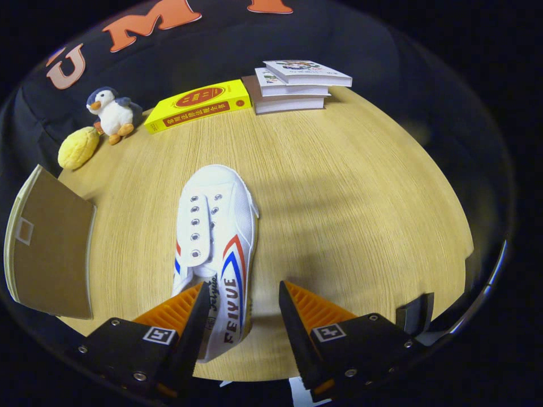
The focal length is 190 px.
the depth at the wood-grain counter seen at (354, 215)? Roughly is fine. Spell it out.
twenty-two centimetres
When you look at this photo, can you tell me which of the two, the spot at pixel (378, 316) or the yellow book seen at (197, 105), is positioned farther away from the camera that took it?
the yellow book seen at (197, 105)
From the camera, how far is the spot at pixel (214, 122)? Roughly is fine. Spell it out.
thirty-five centimetres
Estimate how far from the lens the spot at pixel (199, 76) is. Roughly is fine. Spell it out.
forty-seven centimetres
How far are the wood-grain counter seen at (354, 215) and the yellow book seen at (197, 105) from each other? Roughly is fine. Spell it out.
thirty-nine centimetres
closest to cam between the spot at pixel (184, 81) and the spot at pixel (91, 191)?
the spot at pixel (91, 191)
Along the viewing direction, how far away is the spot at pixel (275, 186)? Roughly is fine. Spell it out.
twenty-five centimetres
